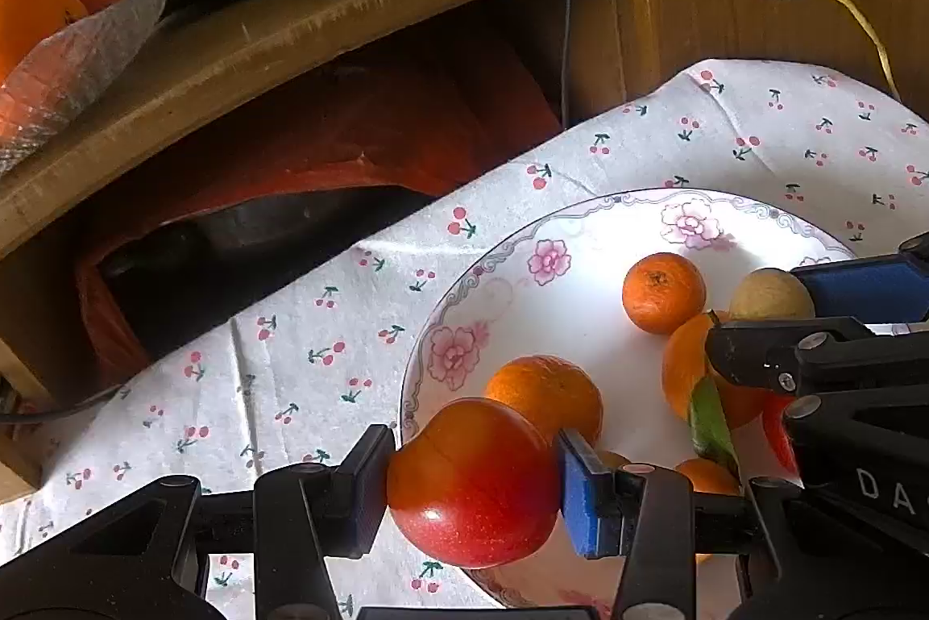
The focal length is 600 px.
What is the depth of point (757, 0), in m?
0.299
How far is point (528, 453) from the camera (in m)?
0.130
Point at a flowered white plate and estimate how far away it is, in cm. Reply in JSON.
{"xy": [545, 290], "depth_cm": 25.0}
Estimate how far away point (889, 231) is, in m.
0.240
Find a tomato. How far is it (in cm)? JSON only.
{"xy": [474, 490], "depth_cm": 12.2}
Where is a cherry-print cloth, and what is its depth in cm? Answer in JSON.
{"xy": [290, 381], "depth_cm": 27.2}
